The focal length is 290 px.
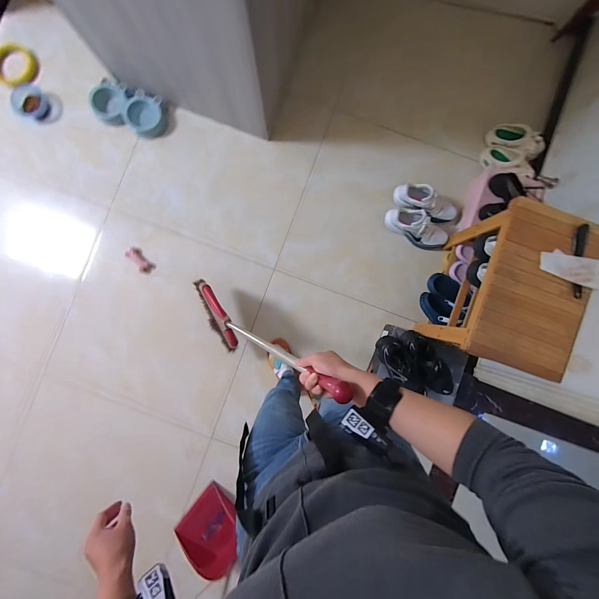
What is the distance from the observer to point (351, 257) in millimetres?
1334

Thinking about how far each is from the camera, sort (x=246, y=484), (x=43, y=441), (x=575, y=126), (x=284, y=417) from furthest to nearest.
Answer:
(x=43, y=441) → (x=575, y=126) → (x=284, y=417) → (x=246, y=484)

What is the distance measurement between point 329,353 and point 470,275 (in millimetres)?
814

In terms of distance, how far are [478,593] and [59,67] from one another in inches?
79.92

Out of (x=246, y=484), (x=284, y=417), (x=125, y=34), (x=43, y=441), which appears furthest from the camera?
(x=43, y=441)

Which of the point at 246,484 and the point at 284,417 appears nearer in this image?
the point at 246,484

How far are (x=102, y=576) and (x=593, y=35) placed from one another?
2380 mm

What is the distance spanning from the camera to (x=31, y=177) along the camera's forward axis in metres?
1.329

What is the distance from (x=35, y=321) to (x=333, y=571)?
181.9cm

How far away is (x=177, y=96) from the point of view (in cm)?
122.0

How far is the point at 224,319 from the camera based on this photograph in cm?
106.6

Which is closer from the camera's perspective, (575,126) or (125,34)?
(125,34)

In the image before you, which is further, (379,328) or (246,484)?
(379,328)

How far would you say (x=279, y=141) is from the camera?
127.4 centimetres

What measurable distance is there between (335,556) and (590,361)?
1003 millimetres

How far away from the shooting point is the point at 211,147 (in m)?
1.289

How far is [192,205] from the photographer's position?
132.0 cm

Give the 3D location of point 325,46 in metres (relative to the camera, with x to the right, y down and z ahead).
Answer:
(0.109, -1.077, 1.214)

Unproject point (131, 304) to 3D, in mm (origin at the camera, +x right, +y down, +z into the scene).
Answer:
(-808, 24, 1372)

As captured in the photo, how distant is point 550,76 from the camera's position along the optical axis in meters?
1.366

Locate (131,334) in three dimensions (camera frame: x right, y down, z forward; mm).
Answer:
(-824, 169, 1400)

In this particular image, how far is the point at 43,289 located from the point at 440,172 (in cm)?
214.3

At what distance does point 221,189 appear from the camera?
1311 millimetres
